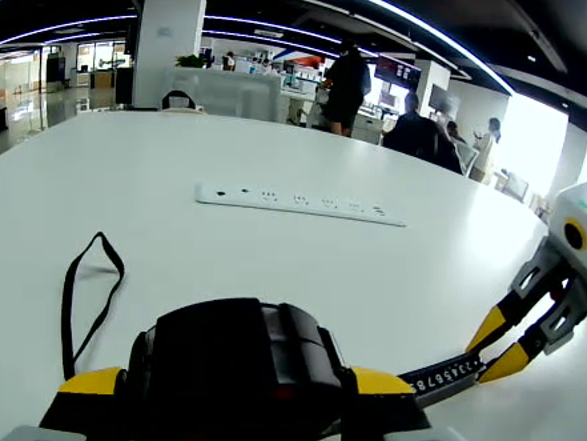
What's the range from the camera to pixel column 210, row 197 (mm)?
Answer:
approx. 322 mm
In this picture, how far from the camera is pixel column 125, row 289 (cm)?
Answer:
approx. 17.4 cm
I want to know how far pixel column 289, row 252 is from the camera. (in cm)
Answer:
approx. 26.8 cm
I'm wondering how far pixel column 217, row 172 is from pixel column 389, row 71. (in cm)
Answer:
approx. 357.2 cm
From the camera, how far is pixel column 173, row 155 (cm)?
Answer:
approx. 43.0 cm
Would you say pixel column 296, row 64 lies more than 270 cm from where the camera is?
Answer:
yep
